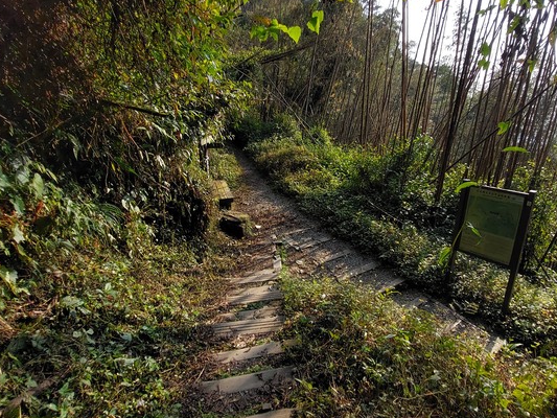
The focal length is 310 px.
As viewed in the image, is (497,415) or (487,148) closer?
(497,415)

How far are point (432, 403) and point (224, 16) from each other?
2.96 metres

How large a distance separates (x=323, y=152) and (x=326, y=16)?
5.28 m

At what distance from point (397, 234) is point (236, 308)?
2.35 m

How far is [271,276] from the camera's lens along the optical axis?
3267 millimetres

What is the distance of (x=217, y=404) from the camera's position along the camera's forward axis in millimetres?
1741

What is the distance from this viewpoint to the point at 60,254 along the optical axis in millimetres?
2164

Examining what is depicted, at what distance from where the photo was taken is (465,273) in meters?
3.25

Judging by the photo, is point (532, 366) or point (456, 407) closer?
point (456, 407)

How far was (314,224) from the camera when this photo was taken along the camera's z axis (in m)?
4.90

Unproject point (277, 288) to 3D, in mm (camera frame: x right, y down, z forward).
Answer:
(10, 753, 2957)

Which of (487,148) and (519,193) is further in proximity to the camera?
(487,148)

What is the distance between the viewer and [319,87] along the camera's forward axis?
1209cm

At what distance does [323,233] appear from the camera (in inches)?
179

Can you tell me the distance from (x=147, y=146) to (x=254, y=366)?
2170mm

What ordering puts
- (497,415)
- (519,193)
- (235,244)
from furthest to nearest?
(235,244) > (519,193) > (497,415)

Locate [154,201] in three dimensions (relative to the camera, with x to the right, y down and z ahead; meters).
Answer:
(-1.23, -0.08, 3.30)

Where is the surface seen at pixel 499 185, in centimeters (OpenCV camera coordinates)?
(342, -36, 448)

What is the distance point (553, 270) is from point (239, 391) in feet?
14.5

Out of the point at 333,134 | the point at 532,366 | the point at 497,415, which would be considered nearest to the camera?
the point at 497,415

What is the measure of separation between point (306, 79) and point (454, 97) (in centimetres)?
838

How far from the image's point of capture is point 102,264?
2.39 metres

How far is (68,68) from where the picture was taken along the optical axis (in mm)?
2200
